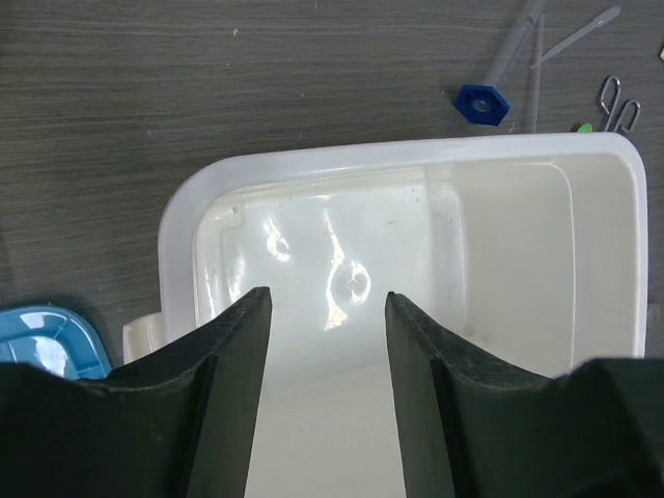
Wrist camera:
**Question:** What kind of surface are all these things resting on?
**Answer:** They are on a dark grey-brown surface with a wood-grain look.

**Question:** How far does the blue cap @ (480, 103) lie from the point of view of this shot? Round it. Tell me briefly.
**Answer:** The blue cap @ (480, 103) appears at a camera distance of 0.41 m.

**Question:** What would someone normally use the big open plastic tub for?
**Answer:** Holding or carrying things

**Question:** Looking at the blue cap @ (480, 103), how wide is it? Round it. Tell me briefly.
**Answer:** The blue cap @ (480, 103) is approximately 0.06 m in width.

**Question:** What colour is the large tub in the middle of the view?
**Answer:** The large tub is white.

